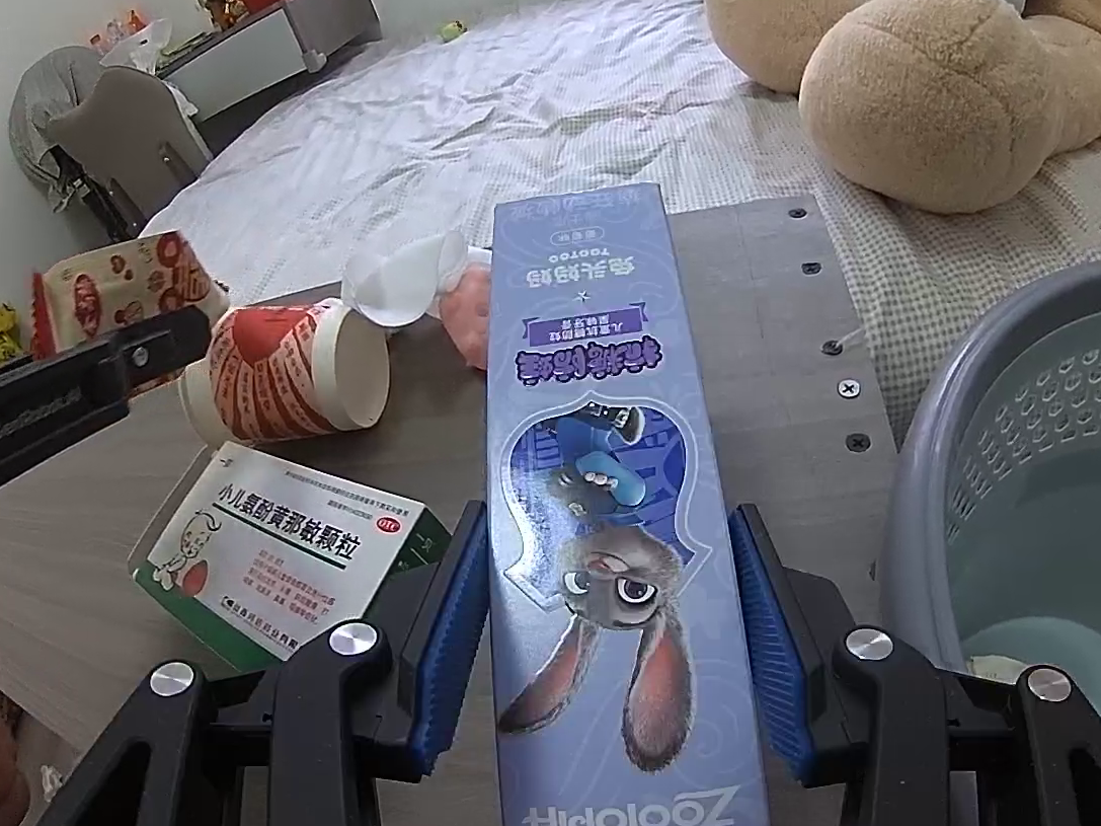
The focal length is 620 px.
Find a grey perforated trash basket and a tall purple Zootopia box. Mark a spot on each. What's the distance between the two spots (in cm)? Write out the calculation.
Grey perforated trash basket: pixel (1059, 437), depth ≈ 23.0 cm
Tall purple Zootopia box: pixel (626, 729), depth ≈ 8.8 cm
Gap across the image ≈ 20.5 cm
Depth gap = 23.0 - 8.8 = 14.2 cm
Distance = √(gap across the image² + depth gap²) = √(20.5² + 14.2²) = 24.9 cm
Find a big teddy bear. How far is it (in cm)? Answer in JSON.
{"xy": [908, 126], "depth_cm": 33.7}
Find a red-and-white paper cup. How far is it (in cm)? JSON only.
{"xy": [283, 372], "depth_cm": 22.7}
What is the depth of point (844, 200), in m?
0.472
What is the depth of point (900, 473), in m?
0.162
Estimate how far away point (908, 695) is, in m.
0.065
